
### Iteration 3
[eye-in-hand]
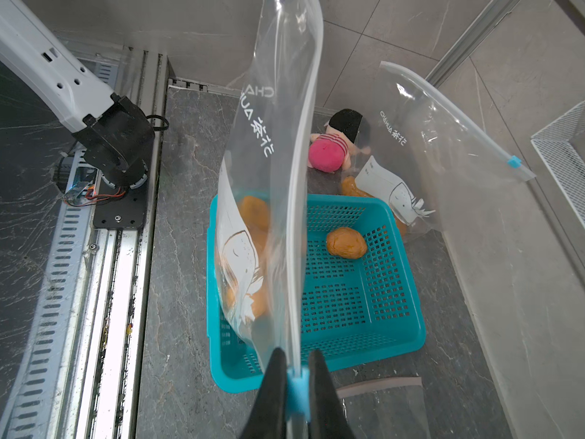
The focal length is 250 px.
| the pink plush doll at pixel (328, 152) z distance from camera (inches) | 22 |

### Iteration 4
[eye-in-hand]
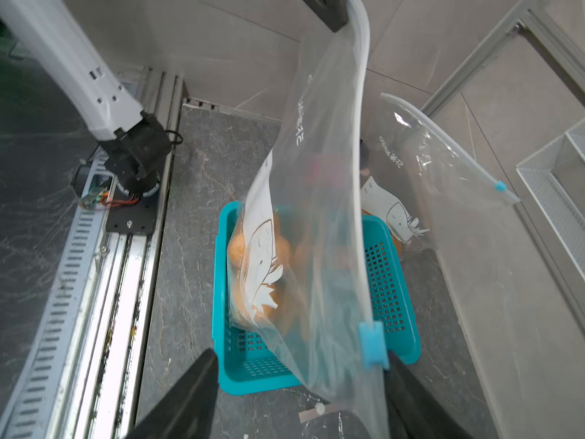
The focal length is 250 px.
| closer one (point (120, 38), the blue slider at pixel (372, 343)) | blue slider at pixel (372, 343) |
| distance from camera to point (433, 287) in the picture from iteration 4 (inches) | 25 |
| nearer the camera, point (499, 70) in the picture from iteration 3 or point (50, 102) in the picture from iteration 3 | point (50, 102) in the picture from iteration 3 |
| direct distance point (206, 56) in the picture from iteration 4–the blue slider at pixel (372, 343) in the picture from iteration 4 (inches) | 28 |
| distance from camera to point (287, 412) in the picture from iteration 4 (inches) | 16 |
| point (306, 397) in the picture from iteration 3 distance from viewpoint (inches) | 3 |
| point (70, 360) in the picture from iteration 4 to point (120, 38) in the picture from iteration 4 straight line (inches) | 24 |
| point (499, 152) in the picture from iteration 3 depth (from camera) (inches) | 13 |
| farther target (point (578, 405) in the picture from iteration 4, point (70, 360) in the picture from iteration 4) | point (578, 405) in the picture from iteration 4 |
